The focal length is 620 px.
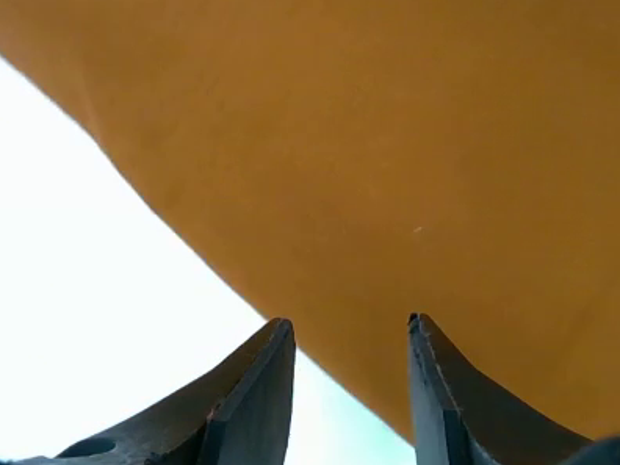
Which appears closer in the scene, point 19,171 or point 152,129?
point 152,129

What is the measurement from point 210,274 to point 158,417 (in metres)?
0.221

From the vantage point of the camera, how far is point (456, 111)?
0.228 metres

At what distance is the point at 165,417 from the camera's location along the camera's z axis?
8.8 centimetres

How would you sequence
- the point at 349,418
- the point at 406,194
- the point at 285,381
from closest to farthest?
the point at 285,381
the point at 406,194
the point at 349,418

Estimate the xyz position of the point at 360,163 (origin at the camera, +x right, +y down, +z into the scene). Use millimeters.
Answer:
(21, -27, 247)

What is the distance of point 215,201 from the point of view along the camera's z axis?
0.942 feet

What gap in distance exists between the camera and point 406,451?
0.265m

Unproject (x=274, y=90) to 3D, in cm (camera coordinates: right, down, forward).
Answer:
(-1.4, -6.0, 26.5)

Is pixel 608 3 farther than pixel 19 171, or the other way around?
pixel 19 171

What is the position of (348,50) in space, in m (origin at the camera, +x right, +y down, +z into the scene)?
(0.016, -0.072, 0.248)

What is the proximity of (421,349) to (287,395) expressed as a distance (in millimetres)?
33

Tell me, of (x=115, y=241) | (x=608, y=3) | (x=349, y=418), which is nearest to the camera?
(x=608, y=3)

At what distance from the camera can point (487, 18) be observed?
8.69 inches

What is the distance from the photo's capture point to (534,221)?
0.214 m

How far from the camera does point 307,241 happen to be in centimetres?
26.2

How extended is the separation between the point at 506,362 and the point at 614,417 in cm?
4.0

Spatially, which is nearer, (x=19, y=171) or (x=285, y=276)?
(x=285, y=276)

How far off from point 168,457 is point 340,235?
0.611 ft

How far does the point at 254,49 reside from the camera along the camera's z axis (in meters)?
0.270

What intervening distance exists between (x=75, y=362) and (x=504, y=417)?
1.026 ft

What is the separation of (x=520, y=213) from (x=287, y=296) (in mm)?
106

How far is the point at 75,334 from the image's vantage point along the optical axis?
349 mm
